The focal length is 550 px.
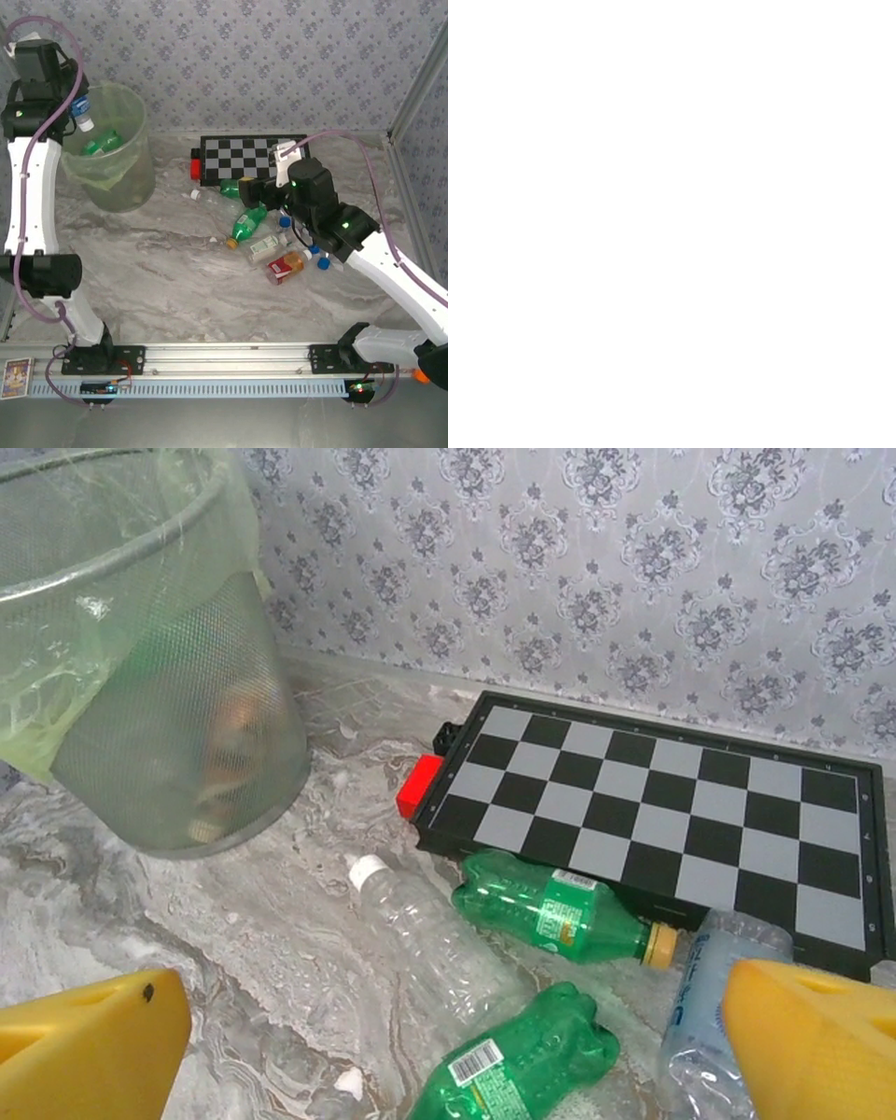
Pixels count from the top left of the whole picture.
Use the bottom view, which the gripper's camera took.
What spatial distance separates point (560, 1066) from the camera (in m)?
0.322

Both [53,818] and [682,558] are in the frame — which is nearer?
[682,558]

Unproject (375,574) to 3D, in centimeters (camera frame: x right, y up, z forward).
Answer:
(-8.4, 23.9, 62.1)

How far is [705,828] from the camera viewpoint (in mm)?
432

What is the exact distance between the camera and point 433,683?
658 millimetres

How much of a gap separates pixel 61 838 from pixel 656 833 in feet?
1.892

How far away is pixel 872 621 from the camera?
446mm

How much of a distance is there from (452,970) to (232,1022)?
18.2cm

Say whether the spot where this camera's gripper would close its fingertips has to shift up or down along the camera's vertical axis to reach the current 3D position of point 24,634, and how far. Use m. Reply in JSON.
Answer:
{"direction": "up", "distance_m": 0.121}

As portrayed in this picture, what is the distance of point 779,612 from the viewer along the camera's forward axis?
1.547 ft

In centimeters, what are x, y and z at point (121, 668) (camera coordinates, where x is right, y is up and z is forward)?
(-21.0, 7.4, 34.7)

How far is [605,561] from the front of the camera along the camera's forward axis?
503mm

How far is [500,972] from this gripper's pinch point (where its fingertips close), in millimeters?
288

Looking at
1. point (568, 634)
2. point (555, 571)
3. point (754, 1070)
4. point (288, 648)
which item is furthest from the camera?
point (288, 648)

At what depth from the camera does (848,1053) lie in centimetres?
6.6

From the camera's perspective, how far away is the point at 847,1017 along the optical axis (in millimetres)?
69

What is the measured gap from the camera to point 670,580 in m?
0.491

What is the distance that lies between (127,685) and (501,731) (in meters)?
0.314

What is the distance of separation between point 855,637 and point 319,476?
20.72 inches

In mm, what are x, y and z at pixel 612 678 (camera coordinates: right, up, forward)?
(176, 115, 592)

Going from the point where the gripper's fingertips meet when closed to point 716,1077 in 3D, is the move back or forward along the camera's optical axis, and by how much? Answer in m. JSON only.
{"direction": "forward", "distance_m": 0.216}

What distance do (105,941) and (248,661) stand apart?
0.276m

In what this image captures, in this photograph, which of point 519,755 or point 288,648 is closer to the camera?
point 519,755

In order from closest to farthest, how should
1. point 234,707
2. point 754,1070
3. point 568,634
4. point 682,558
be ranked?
point 754,1070 < point 234,707 < point 682,558 < point 568,634

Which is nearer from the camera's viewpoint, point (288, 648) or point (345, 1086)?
point (345, 1086)

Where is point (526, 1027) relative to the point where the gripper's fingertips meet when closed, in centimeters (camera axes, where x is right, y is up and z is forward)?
(4.7, -11.5, 24.4)

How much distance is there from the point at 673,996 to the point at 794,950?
8.9 centimetres
